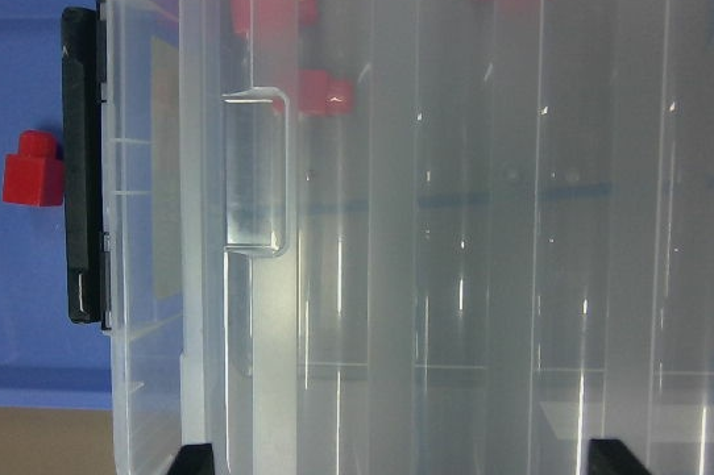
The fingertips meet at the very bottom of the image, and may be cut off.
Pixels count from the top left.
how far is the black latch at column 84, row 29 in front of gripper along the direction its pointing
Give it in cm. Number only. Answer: 18.3
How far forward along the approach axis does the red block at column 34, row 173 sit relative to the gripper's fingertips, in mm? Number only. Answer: 297
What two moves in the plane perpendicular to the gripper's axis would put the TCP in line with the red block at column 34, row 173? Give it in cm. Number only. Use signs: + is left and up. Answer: +24.6, +7.0
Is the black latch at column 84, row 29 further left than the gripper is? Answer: yes
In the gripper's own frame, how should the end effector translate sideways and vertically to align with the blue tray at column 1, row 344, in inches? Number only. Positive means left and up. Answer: +11.7, -2.7
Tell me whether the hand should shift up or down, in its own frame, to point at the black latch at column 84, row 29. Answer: up
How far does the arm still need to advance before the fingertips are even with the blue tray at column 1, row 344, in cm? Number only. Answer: 32.5
